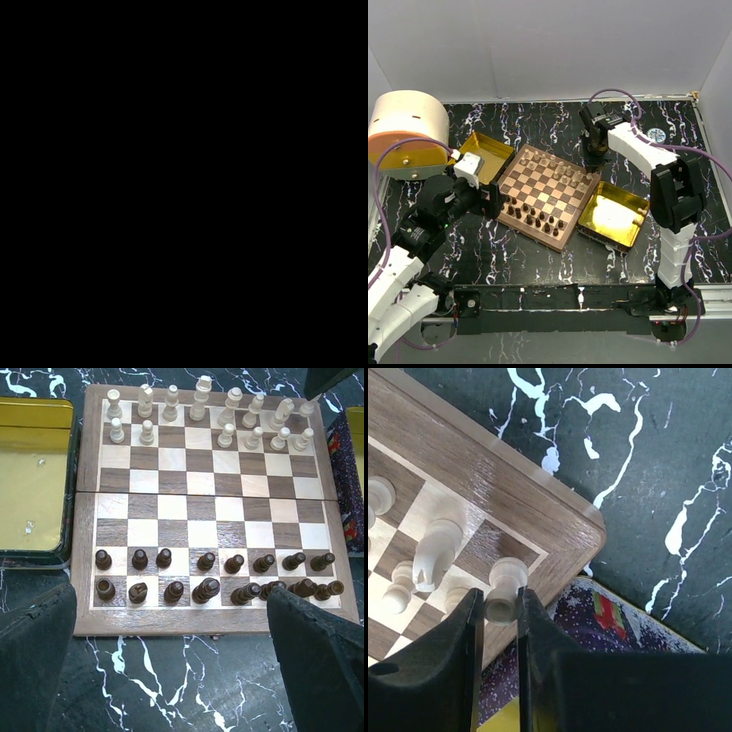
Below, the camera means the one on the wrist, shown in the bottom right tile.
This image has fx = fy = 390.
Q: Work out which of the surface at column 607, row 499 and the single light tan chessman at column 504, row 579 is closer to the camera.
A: single light tan chessman at column 504, row 579
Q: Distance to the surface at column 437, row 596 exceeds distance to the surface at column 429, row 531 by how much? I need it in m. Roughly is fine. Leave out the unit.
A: 0.03
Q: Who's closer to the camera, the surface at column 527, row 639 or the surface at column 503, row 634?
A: surface at column 527, row 639
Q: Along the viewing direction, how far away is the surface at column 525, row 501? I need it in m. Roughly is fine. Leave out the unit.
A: 0.17
